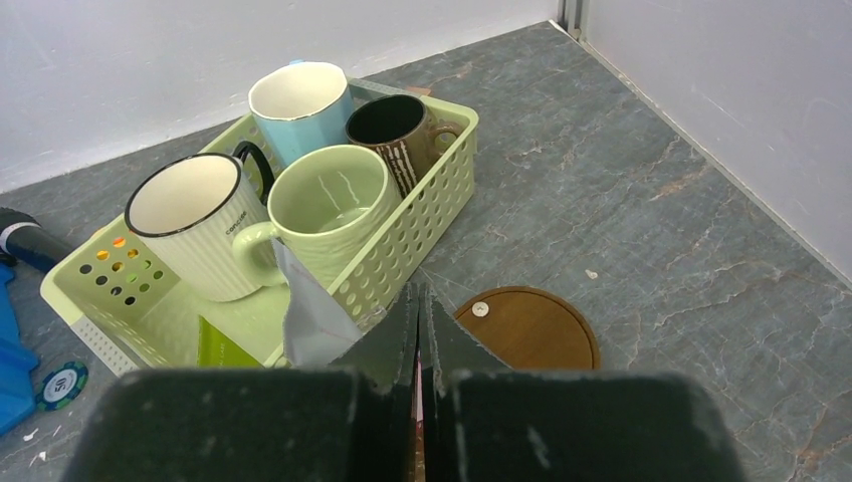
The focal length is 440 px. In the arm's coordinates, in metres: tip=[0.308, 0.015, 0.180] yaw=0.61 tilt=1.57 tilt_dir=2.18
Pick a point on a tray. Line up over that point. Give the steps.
Tray: at (132, 310)
Going straight down, the gripper lands at: (470, 431)
Error right in the picture ≈ -0.281 m
Error up in the picture ≈ 0.105 m
Picture right, in the arm's axes = (cos(yaw), sin(yaw)) = (cos(0.61), sin(0.61)) = (0.820, 0.573)
Picture up, in the arm's axes = (-sin(yaw), cos(yaw)) = (-0.573, 0.820)
Move = error right · picture right + error up · picture up = -0.281 · (0.820, 0.573) + 0.105 · (-0.573, 0.820) = (-0.291, -0.075) m
Goal = tip + move = (0.308, 0.015) + (-0.291, -0.075) = (0.017, -0.060) m
Length of the move = √((-0.291)² + (-0.075)²) = 0.301 m
Already lined up (within 0.02 m)? 0.301 ≥ 0.02, so no
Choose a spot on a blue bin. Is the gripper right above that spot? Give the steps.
Blue bin: at (19, 360)
Going straight down, the gripper lands at: (470, 431)
Error right in the picture ≈ -0.363 m
Error up in the picture ≈ 0.064 m
Picture right, in the arm's axes = (cos(yaw), sin(yaw)) = (cos(0.61), sin(0.61)) = (0.820, 0.573)
Picture up, in the arm's axes = (-sin(yaw), cos(yaw)) = (-0.573, 0.820)
Move = error right · picture right + error up · picture up = -0.363 · (0.820, 0.573) + 0.064 · (-0.573, 0.820) = (-0.334, -0.156) m
Goal = tip + move = (0.308, 0.015) + (-0.334, -0.156) = (-0.026, -0.141) m
Length of the move = √((-0.334)² + (-0.156)²) = 0.369 m
Lined up (within 0.02 m)? 0.369 ≥ 0.02, so no
